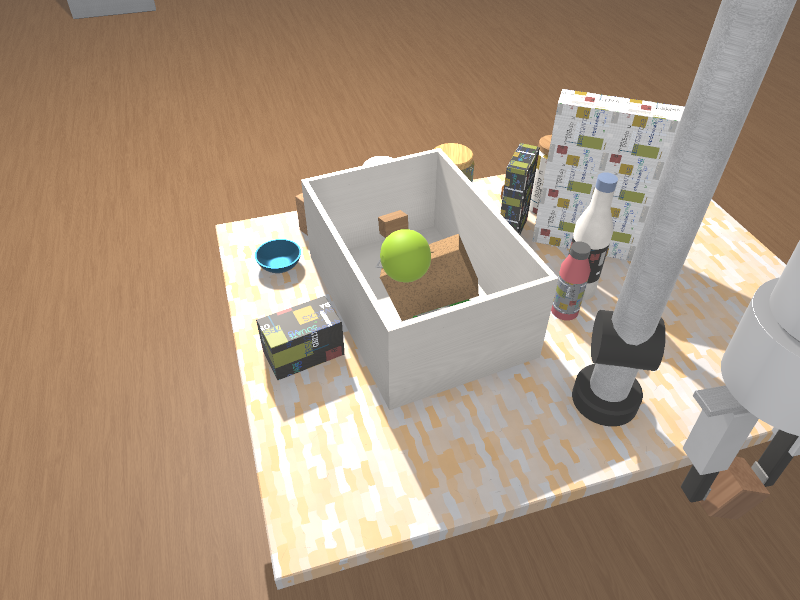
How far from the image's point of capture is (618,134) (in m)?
1.031

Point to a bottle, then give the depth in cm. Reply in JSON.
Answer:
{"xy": [597, 228], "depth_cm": 100.8}

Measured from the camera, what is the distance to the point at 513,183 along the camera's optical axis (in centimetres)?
113.1

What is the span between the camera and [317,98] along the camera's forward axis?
300.2cm

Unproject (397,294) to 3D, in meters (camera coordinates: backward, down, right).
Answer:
(-1.026, -0.009, -0.004)

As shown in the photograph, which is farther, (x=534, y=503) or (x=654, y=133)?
(x=654, y=133)

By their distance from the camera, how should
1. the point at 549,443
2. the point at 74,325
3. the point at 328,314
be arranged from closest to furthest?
the point at 549,443 → the point at 328,314 → the point at 74,325

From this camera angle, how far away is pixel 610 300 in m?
1.111

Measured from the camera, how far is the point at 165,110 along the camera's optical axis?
2914 millimetres

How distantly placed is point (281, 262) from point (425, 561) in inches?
29.58

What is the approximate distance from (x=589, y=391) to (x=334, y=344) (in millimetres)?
387

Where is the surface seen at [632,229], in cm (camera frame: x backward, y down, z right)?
(-113.9, -12.6, 41.5)

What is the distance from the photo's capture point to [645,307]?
77.6 centimetres

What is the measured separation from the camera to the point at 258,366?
100.2 centimetres

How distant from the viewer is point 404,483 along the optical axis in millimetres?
856

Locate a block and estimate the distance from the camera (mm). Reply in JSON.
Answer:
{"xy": [392, 223], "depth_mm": 1033}

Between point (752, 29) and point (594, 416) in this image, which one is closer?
point (752, 29)

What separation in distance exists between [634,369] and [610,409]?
74 millimetres

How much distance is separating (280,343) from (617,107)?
645 millimetres
